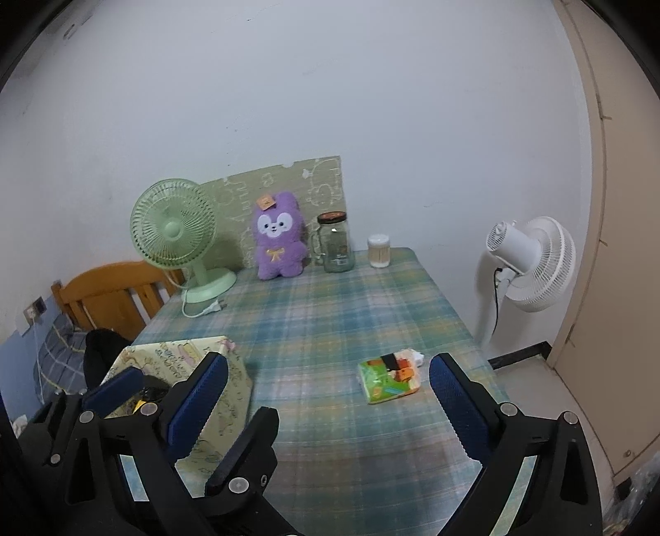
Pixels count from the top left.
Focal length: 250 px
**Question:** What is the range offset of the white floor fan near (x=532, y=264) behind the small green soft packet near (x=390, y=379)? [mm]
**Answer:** roughly 240 millimetres

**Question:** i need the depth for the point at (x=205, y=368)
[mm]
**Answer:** roughly 93 millimetres

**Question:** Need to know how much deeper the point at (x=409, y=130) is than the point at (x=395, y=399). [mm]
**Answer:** roughly 276 millimetres

